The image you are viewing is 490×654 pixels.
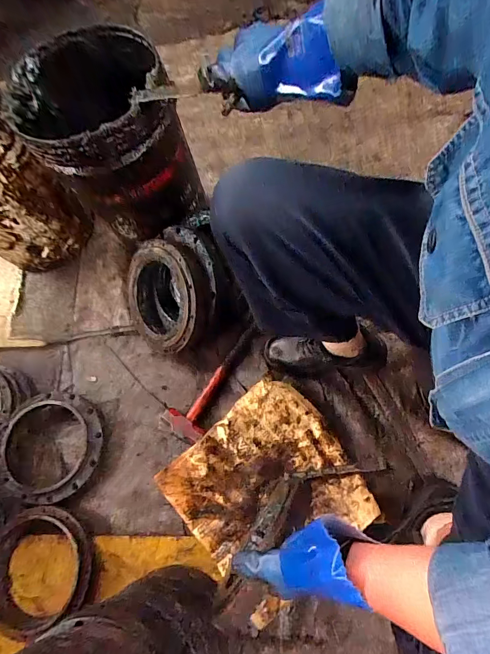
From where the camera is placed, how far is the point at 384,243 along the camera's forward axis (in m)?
0.399

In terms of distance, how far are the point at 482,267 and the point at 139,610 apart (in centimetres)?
61.6

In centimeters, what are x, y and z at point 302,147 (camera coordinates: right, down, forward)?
(16.7, -48.2, 100.0)

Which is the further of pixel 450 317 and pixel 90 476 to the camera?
pixel 90 476

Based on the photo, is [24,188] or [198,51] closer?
[24,188]

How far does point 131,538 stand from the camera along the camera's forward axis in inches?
27.85

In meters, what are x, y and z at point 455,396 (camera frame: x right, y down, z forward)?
(0.160, 0.053, 0.241)

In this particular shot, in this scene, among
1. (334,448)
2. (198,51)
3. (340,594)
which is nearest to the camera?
(340,594)

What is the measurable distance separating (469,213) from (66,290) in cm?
96.3

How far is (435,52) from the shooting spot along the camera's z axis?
0.306m

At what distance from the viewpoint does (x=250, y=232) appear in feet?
1.270

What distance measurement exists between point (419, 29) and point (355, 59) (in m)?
0.106

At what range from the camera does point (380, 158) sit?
0.904m

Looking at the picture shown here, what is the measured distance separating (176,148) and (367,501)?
2.578 feet

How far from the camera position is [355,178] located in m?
0.392

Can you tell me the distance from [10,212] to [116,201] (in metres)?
0.261

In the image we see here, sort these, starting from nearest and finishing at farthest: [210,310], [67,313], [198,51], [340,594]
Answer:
[340,594] < [210,310] < [67,313] < [198,51]

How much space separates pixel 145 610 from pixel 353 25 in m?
0.787

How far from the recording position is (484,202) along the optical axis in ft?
0.643

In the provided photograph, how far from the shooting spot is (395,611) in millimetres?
288

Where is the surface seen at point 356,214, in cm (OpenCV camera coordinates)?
(12.6, -12.1, 38.7)

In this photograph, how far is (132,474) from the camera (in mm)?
752

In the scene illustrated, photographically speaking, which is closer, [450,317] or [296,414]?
[450,317]
